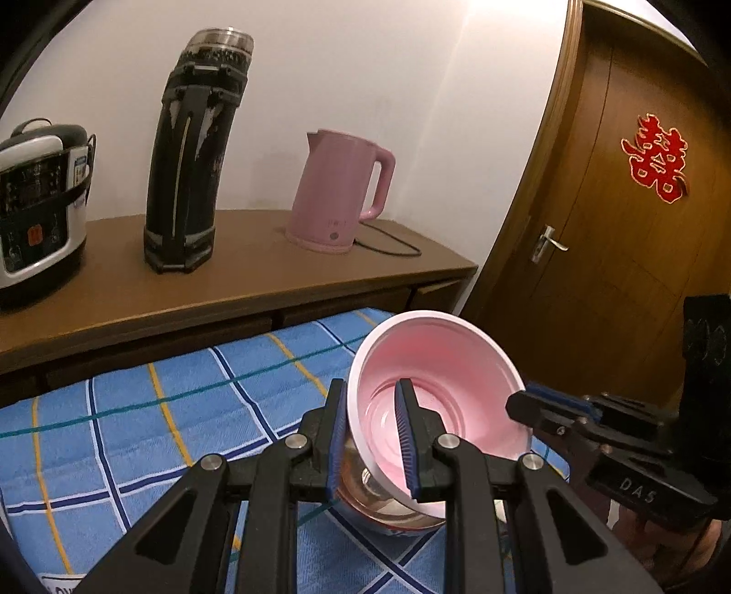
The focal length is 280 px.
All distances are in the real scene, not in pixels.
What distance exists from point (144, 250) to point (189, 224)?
0.337 feet

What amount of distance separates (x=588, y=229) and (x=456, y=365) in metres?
0.95

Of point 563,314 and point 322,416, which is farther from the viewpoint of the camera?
point 563,314

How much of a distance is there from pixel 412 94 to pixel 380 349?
99.1 cm

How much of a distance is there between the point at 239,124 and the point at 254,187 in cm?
17.6

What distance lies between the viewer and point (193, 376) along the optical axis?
0.24 metres

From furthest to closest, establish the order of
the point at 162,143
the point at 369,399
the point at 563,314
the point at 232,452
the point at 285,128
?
the point at 563,314
the point at 285,128
the point at 162,143
the point at 232,452
the point at 369,399

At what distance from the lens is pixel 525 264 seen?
3.009ft

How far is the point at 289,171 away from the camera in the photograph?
26.25 inches

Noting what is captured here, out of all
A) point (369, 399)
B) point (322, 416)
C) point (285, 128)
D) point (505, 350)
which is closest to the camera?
point (322, 416)

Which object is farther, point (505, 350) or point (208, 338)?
point (505, 350)

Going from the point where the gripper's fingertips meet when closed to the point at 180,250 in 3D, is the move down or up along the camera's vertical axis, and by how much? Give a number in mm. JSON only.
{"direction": "up", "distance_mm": 116}

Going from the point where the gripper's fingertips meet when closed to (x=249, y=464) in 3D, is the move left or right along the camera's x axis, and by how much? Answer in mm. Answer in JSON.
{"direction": "left", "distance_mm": 36}

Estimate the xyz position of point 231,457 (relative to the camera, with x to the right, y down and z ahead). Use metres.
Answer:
(-0.114, 0.121, 0.193)

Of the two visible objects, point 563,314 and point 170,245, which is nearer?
point 170,245

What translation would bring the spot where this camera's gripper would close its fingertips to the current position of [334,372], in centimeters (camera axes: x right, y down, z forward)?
(-3.9, 3.4, 19.5)

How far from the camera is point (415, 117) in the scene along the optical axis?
2.703ft

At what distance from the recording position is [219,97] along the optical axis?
0.21 meters

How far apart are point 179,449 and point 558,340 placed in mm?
1104

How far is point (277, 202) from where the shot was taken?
699 mm

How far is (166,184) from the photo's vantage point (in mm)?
236

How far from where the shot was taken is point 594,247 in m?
0.72

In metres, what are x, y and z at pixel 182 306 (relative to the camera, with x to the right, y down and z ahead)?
(-0.205, -0.008, 0.261)

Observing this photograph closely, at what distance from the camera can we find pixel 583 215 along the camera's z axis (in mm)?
721

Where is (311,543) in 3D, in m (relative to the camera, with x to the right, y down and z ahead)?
(-0.042, 0.173, 0.155)

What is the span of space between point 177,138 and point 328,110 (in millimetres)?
559

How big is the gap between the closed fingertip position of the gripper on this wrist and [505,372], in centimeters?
9.4
